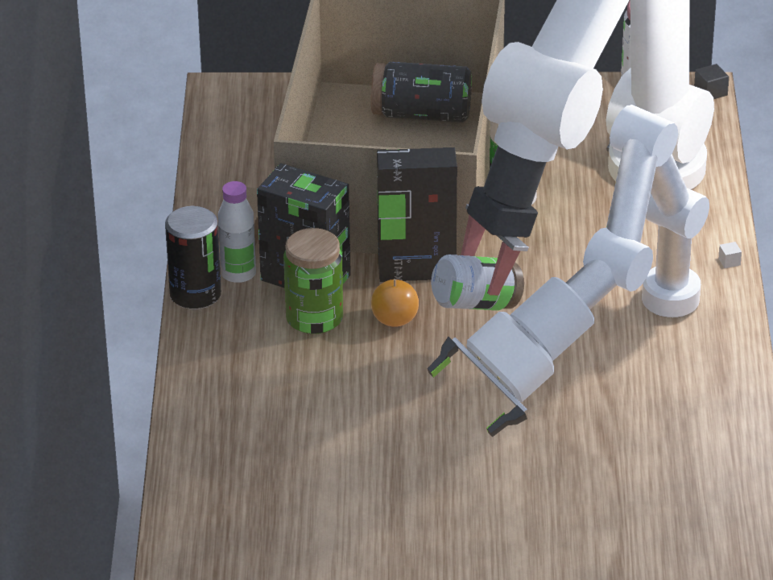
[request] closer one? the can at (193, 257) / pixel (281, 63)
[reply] the can at (193, 257)
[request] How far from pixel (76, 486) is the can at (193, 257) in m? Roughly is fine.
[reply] around 0.5 m
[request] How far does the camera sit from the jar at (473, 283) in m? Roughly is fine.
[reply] around 3.6 m
